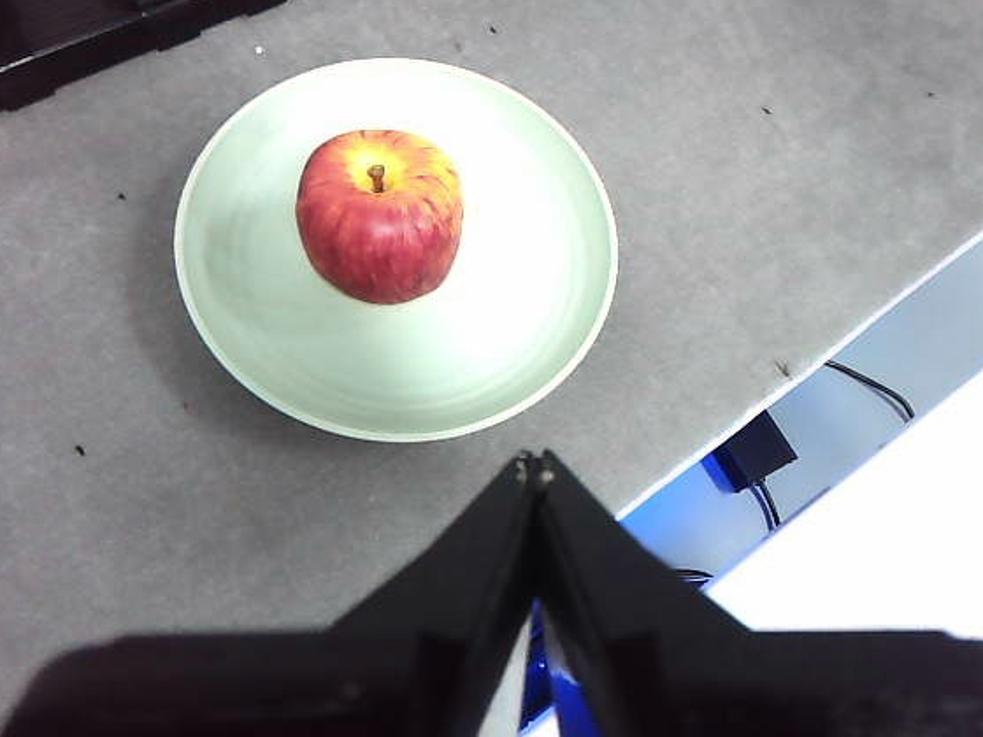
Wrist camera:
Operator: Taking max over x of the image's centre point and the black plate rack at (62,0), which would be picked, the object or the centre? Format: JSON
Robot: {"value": "the centre"}
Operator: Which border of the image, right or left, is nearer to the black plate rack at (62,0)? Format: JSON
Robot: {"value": "left"}
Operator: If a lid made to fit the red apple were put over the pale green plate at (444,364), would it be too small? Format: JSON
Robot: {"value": "yes"}
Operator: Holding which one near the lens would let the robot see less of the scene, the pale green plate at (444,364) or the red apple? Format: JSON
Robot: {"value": "the pale green plate"}
